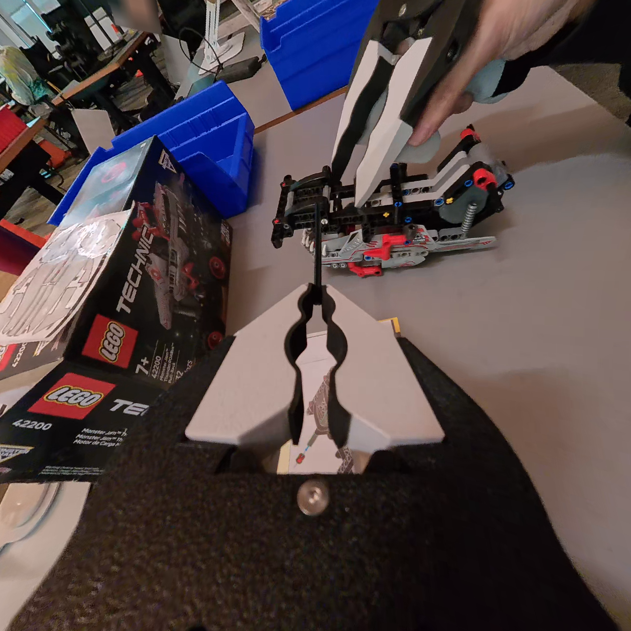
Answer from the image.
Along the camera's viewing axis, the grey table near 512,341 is 20.1cm out.
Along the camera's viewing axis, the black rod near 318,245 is 16.9cm out.
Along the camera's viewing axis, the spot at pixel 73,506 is 26.3cm out.
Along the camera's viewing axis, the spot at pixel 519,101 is 31.6cm out.
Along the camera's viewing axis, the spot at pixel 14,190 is 146.2cm out.
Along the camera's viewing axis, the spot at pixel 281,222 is 22.1cm out.
